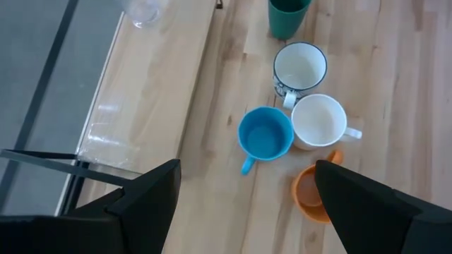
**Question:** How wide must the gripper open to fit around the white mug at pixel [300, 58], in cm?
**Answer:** 9.6 cm.

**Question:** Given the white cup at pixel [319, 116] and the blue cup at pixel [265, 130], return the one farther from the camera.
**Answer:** The blue cup.

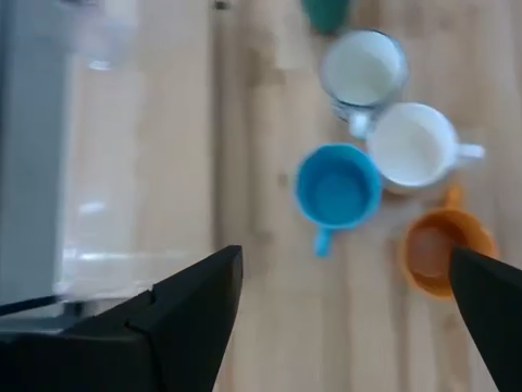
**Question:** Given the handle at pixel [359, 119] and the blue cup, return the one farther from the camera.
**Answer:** The blue cup.

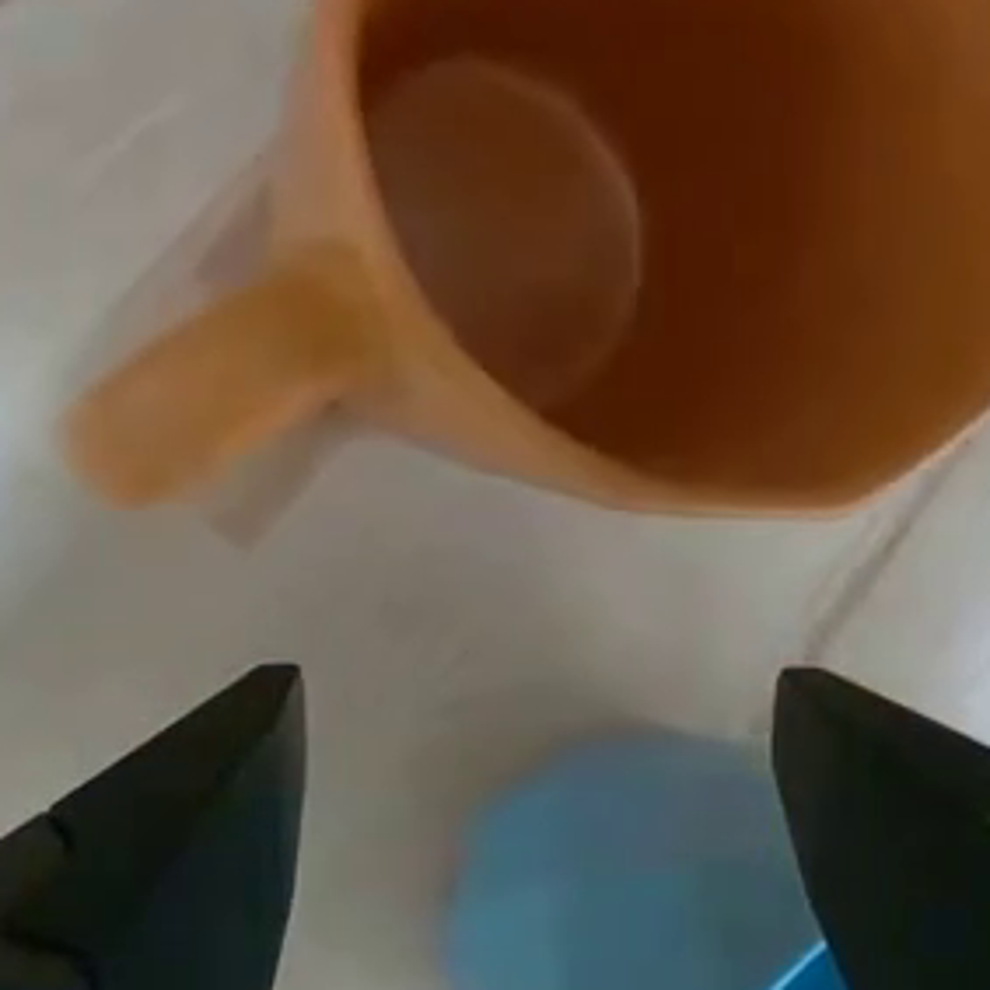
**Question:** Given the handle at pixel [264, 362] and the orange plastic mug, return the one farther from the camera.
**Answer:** The orange plastic mug.

